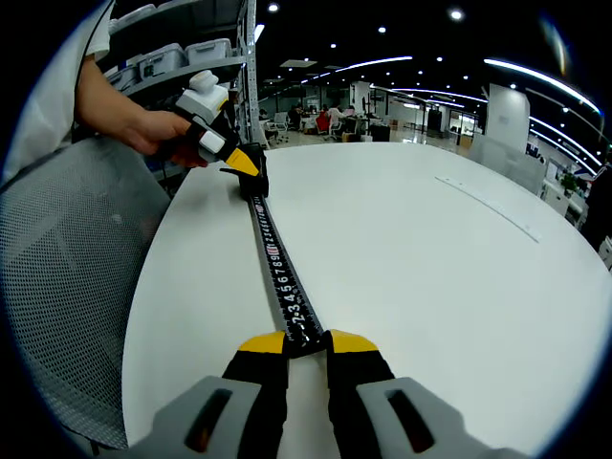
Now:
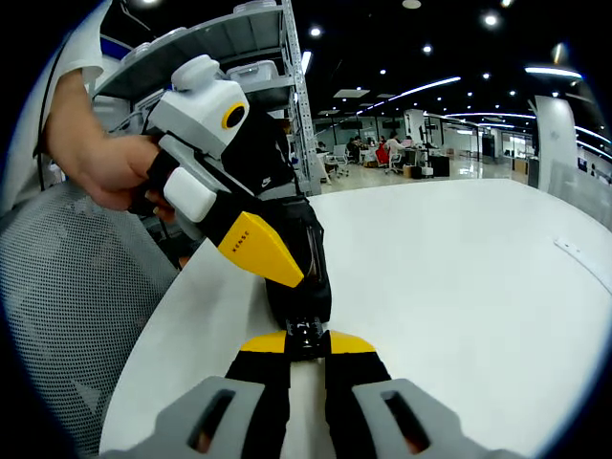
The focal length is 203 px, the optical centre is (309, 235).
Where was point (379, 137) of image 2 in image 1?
[321, 105]
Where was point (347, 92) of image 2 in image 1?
[294, 62]
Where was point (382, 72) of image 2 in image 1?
[333, 46]
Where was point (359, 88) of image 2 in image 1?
[306, 59]
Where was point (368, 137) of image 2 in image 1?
[311, 105]
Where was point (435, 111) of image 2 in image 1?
[382, 84]
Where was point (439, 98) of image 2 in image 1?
[388, 73]
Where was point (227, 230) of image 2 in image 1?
[228, 151]
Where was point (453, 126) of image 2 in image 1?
[400, 100]
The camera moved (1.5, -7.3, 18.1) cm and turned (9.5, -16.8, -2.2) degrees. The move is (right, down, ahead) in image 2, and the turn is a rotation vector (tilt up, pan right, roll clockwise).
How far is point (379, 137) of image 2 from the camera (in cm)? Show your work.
Match in image 1: (321, 105)
Lens distortion: too large to triangulate
Depth by eye ≈ 528.8 cm
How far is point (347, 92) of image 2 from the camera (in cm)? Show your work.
Match in image 1: (294, 62)
Lens distortion: too large to triangulate
Depth by eye ≈ 435.0 cm
